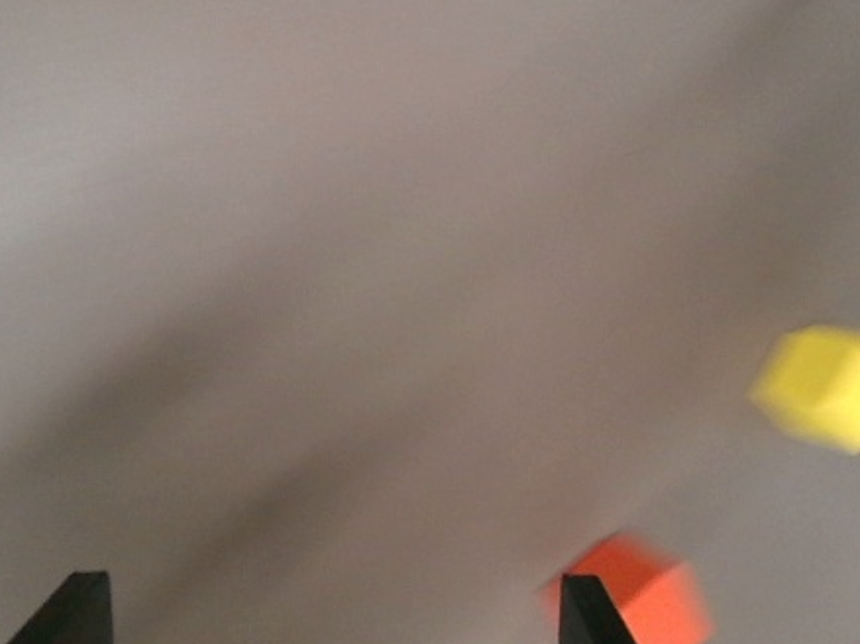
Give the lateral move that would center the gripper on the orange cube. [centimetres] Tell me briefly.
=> 14.2 cm to the right.
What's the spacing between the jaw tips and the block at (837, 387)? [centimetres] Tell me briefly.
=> It's 37.8 cm.
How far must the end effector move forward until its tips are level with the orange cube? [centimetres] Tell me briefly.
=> Approx. 20.6 cm.
